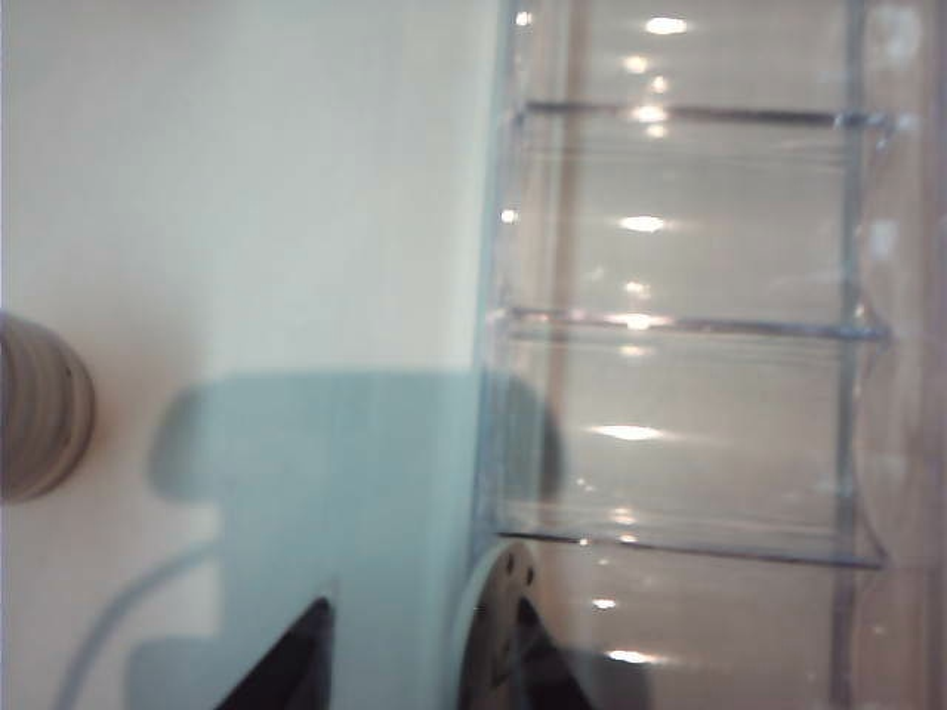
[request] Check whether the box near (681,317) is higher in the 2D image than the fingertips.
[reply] yes
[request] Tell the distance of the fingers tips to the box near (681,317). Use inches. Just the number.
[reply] 3.1
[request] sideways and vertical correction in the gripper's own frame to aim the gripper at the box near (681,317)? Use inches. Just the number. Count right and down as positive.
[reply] [1.9, -0.8]
